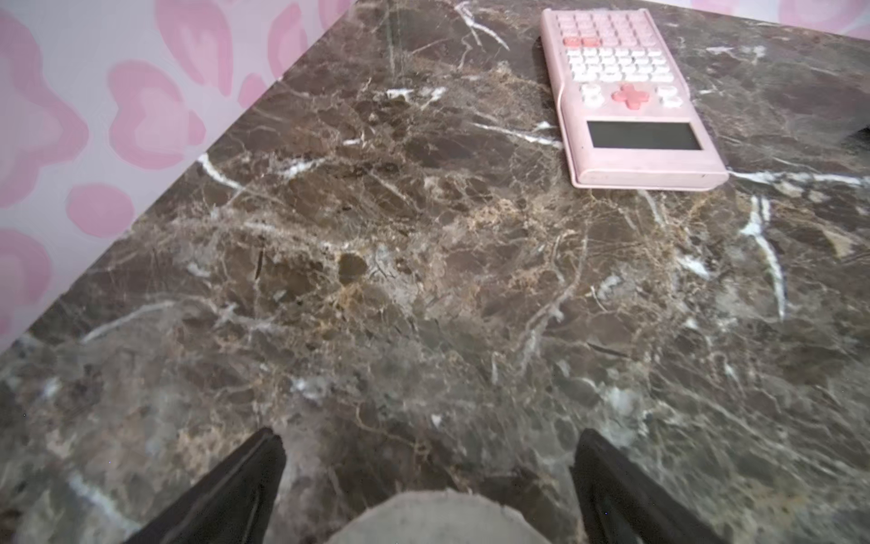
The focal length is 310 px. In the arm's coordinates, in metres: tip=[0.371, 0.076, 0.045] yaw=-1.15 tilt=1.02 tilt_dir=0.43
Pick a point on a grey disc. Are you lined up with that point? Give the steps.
Grey disc: pixel (437, 518)
Where the gripper would land if lowered straight down: (429, 448)
Error right in the picture ≈ 0.003 m
Error up in the picture ≈ -0.021 m
Picture right, in the arm's axes = (cos(yaw), sin(yaw)) = (cos(-1.15), sin(-1.15)) = (0.408, -0.913)
Picture up, in the arm's axes = (-sin(yaw), cos(yaw)) = (0.913, 0.408)
Move = error right × picture right + error up × picture up = 0.003 × (0.408, -0.913) + (-0.021) × (0.913, 0.408) = (-0.018, -0.011) m
Target = tip + move = (0.371, 0.076) + (-0.018, -0.011) = (0.353, 0.065) m
Length of the move = √((-0.018)² + (-0.011)²) = 0.021 m
Lined up (within 0.02 m)? 0.021 ≥ 0.02, so no
